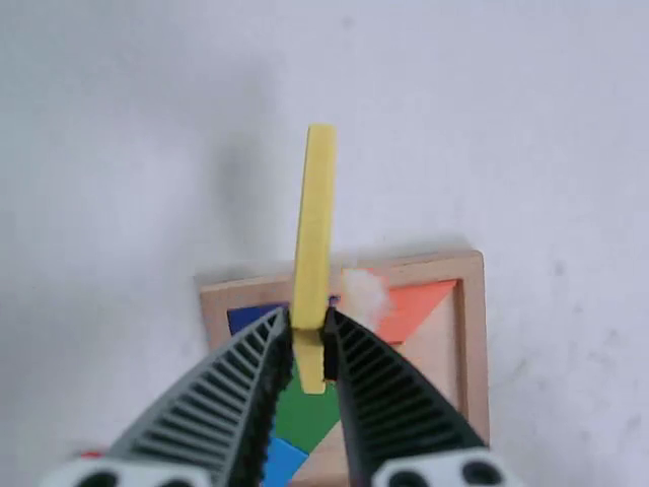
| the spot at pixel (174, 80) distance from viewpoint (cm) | 18.3 |
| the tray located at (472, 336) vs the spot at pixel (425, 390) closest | spot at pixel (425, 390) |
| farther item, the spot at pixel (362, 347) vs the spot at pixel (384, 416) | spot at pixel (362, 347) |
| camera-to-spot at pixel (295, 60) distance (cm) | 18.4 |
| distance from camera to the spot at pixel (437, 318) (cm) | 21.0 |
